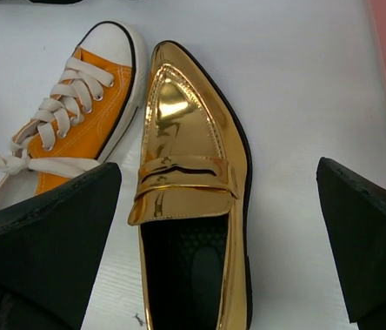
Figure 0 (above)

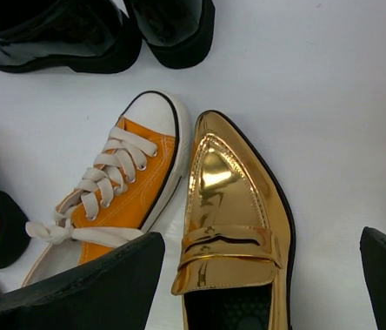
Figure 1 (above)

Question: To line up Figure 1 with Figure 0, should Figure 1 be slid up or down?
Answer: up

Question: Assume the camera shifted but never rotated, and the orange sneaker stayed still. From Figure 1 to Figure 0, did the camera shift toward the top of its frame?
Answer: no

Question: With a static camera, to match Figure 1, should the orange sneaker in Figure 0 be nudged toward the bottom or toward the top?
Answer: toward the bottom

